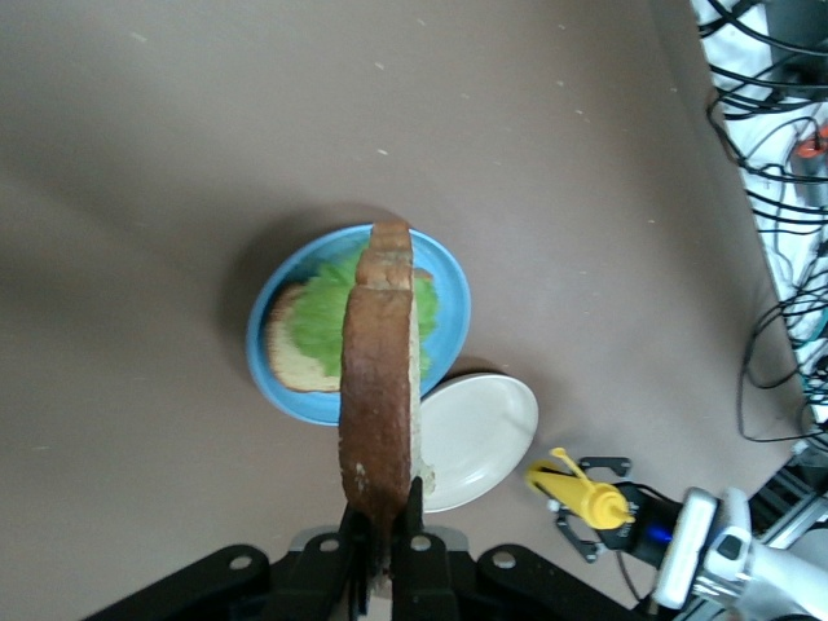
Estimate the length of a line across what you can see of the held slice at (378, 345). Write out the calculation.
Real size ≈ 10.6 cm
Endpoints: (377, 223), (381, 570)
Apparent size = √((381 - 377)² + (570 - 223)²) = 347 px
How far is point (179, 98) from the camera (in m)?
0.324
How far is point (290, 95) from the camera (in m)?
0.349
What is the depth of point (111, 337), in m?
0.381
